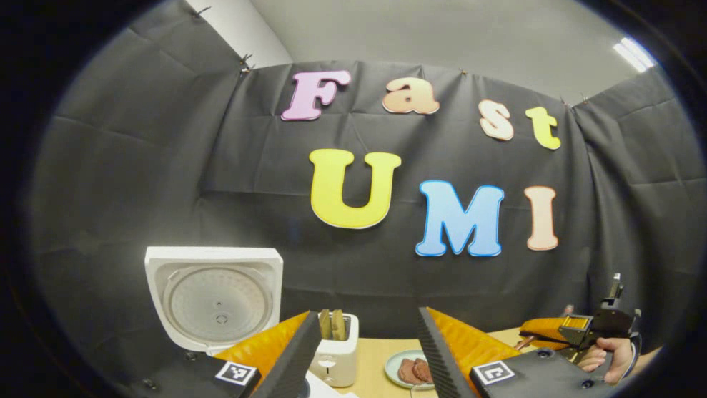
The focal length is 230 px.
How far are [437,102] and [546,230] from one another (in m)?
0.83

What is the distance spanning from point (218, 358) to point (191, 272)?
295 mm

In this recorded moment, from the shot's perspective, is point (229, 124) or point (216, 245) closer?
point (216, 245)

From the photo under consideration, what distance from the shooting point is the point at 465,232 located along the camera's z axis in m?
0.80

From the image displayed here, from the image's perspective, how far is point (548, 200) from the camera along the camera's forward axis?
74.6 centimetres

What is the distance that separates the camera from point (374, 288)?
0.80m

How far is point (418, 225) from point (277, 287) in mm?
586

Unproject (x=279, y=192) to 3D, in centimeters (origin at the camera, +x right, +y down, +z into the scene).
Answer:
(-29.9, -3.1, 88.3)

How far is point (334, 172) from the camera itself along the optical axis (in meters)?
0.88

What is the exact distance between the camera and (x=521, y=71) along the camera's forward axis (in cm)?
152.5

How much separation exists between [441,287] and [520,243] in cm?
40.1

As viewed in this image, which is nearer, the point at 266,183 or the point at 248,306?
the point at 248,306

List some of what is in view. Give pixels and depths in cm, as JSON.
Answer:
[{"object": "white toaster", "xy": [335, 346], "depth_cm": 43.7}]

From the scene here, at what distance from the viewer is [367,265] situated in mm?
819

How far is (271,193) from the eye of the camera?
2.897 feet

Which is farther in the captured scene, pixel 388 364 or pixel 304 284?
pixel 304 284

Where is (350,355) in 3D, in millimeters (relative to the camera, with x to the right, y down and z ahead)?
(-14, 417, 421)

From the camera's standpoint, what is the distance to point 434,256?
0.80 m
